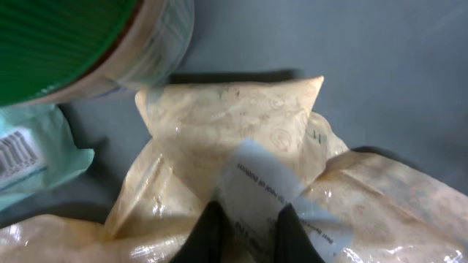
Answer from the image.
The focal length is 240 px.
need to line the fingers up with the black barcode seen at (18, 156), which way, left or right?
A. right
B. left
B. left

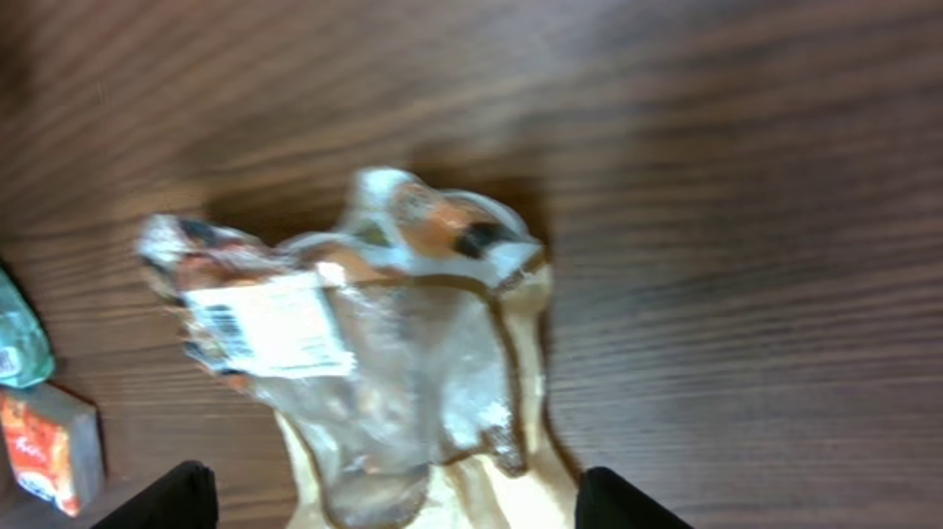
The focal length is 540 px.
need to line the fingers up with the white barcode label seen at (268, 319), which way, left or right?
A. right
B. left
B. left

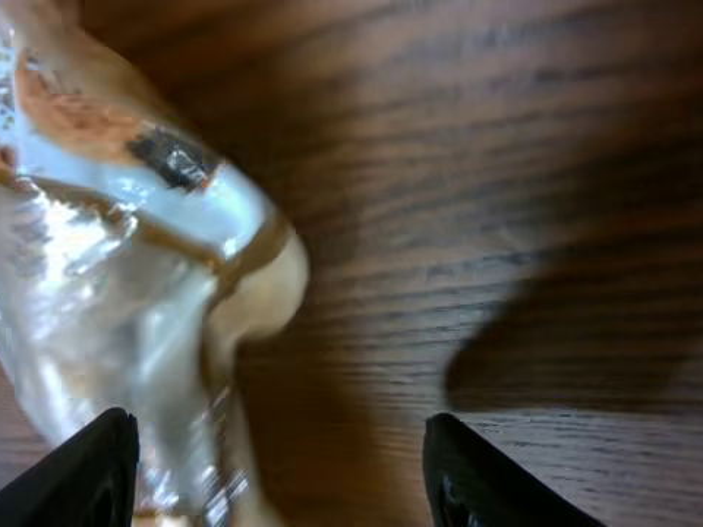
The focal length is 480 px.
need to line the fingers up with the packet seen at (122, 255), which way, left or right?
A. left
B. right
A. left

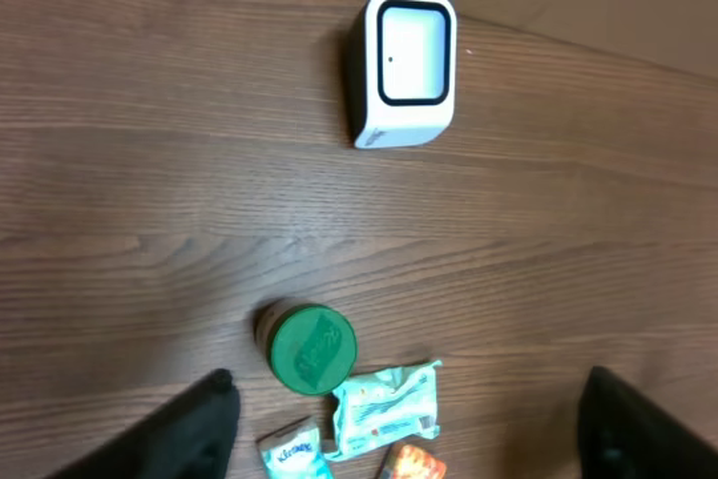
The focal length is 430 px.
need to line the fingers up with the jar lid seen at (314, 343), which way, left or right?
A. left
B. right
A. left

